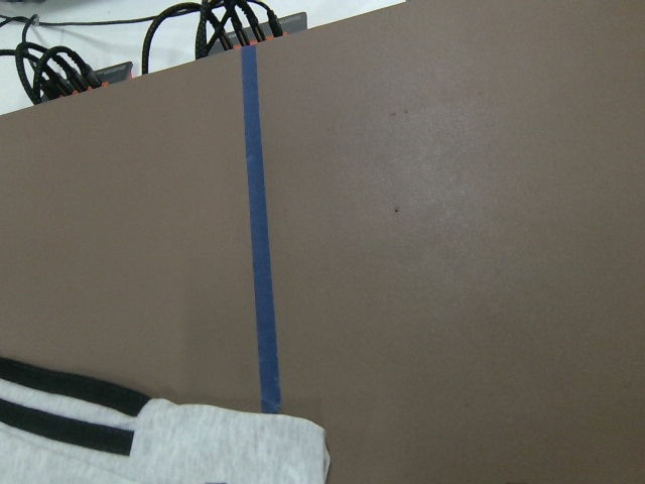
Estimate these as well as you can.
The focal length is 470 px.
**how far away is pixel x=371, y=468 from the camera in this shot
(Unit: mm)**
209

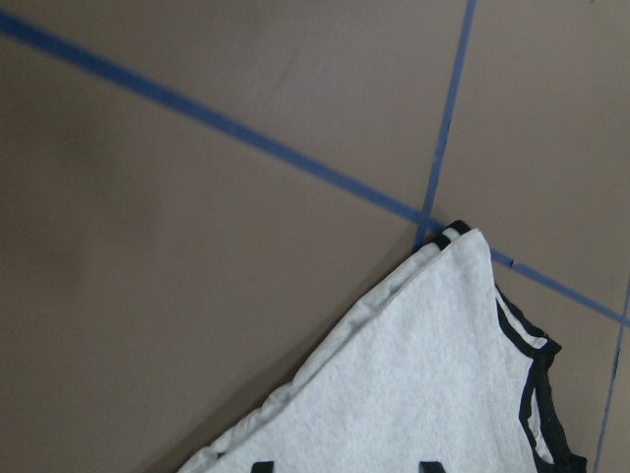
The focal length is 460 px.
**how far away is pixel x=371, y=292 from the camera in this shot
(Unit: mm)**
308

